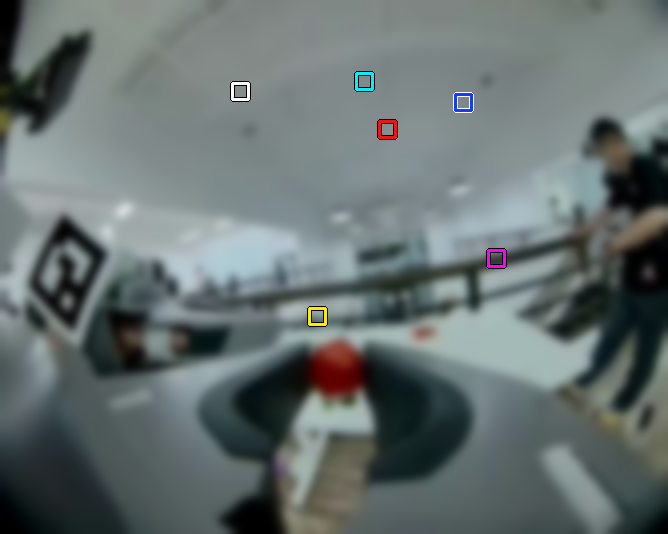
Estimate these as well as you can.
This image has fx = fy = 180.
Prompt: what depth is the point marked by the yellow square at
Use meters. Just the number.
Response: 8.56

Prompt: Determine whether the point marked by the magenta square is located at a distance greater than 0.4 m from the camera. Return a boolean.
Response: true

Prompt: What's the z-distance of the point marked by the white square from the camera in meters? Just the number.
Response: 1.67

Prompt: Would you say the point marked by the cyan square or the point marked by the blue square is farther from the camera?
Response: point marked by the blue square

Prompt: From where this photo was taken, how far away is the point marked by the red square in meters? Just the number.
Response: 3.05

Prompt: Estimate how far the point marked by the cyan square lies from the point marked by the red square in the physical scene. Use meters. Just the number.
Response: 1.26

